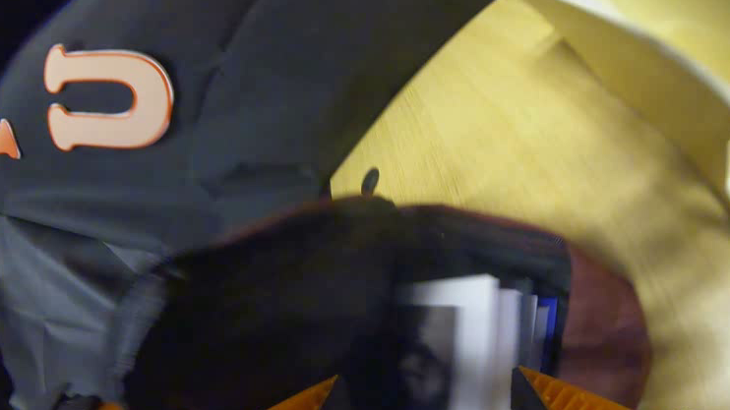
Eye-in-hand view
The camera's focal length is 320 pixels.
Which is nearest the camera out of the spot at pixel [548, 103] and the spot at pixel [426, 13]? The spot at pixel [548, 103], I think.
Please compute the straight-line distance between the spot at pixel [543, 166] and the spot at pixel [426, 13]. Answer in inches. I'd say 13.3 inches.
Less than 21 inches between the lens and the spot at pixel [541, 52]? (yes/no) yes
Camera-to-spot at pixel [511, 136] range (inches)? I'd say 12.2 inches.
